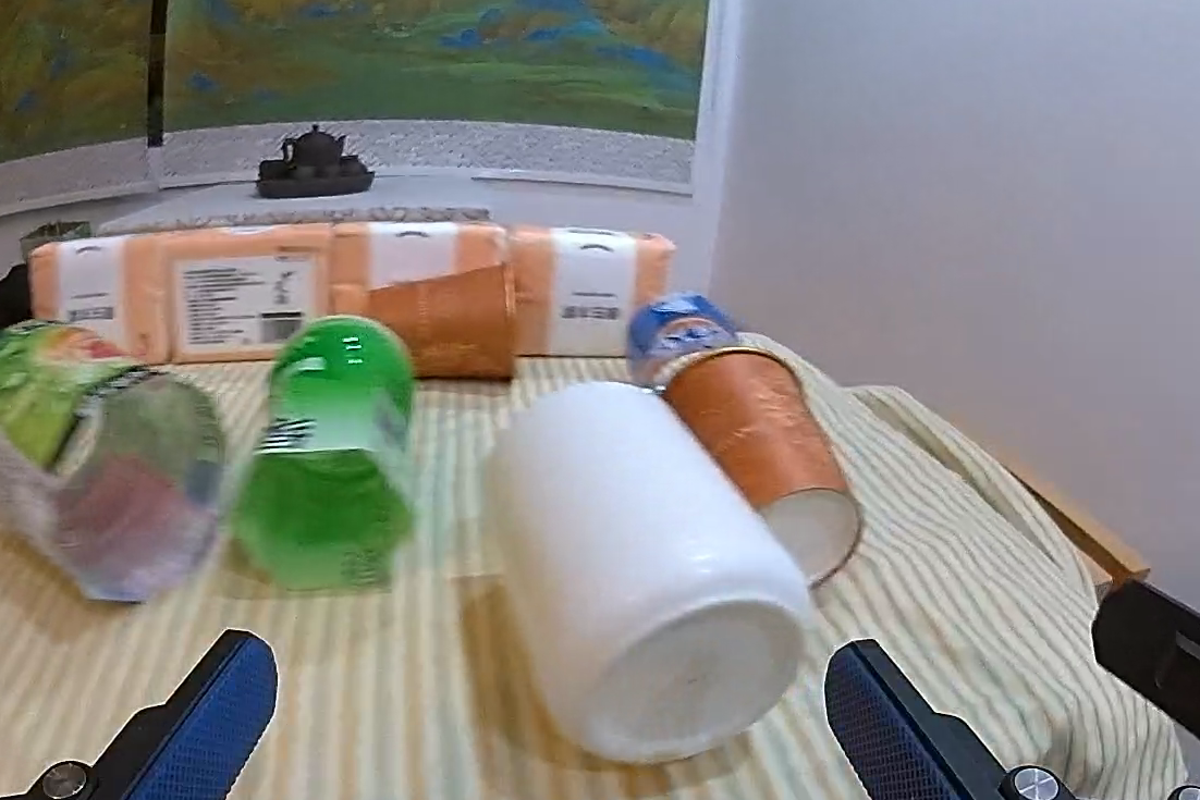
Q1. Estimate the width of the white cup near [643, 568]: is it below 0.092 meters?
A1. Yes.

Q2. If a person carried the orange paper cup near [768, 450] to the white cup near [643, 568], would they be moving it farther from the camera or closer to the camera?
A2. Closer.

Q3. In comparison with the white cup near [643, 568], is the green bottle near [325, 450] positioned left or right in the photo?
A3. Left.

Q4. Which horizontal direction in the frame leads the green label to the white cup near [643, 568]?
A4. Right.

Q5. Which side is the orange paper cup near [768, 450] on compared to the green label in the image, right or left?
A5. Right.

